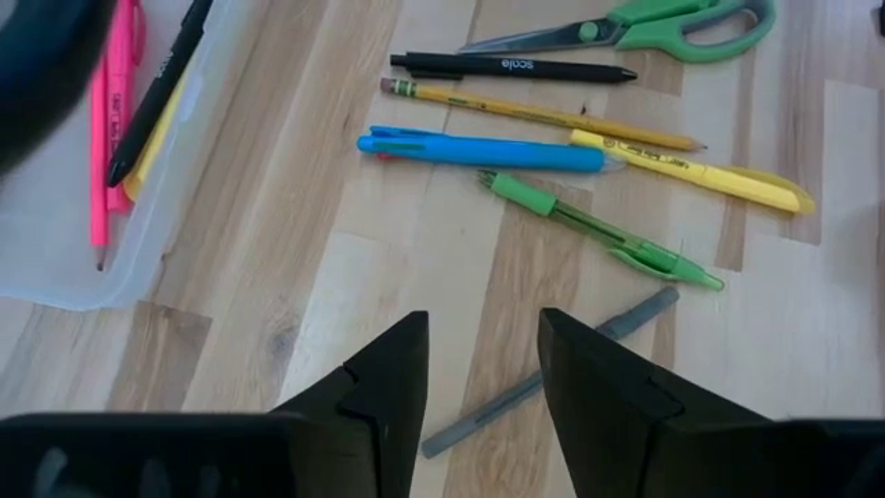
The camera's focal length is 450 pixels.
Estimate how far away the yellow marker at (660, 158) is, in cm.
24.6
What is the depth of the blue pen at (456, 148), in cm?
24.8
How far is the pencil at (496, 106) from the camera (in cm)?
26.0
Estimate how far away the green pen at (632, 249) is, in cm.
24.1
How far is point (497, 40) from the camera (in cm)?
27.1
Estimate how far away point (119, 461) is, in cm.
3.5
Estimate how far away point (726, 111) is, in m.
0.267
